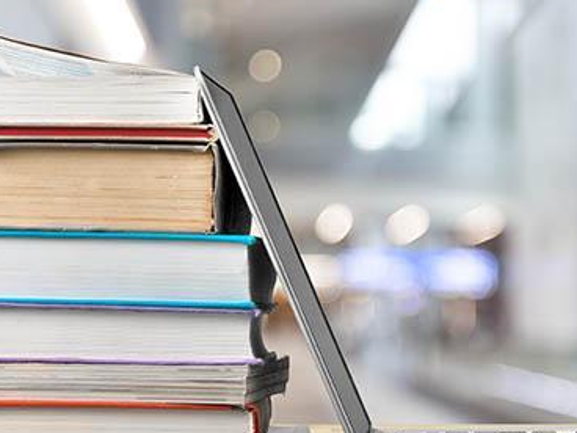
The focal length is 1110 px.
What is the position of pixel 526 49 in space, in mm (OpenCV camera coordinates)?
(2623, -1848, 12178)

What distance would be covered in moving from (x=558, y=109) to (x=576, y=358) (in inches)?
108

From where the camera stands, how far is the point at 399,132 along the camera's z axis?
1168 centimetres

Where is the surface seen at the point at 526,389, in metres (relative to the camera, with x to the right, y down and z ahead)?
(2.12, 1.55, 9.77)

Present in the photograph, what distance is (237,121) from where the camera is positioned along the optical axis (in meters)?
0.85

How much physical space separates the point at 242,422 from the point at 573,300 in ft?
36.3

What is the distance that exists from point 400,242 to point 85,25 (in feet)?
29.8

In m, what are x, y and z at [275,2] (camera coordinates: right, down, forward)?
(-0.12, -2.00, 10.48)

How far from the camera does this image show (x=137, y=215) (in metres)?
0.82

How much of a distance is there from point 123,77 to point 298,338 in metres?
12.2

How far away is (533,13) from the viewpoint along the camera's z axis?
12.1m

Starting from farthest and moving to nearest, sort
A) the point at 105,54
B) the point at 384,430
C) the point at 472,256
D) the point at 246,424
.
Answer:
1. the point at 472,256
2. the point at 105,54
3. the point at 384,430
4. the point at 246,424

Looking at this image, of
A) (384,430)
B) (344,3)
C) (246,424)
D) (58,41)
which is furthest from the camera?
(344,3)

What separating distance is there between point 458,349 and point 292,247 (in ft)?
40.5

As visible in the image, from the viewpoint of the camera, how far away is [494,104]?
39.7 ft

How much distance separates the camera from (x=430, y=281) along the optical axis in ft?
44.1

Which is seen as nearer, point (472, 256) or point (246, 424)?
point (246, 424)

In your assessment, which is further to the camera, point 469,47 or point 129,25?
point 469,47

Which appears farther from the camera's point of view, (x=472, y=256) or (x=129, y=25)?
(x=472, y=256)

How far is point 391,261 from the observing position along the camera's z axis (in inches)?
541

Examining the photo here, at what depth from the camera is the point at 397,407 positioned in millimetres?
10238

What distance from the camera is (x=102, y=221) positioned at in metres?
0.83

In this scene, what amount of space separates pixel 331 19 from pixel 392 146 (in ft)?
5.02
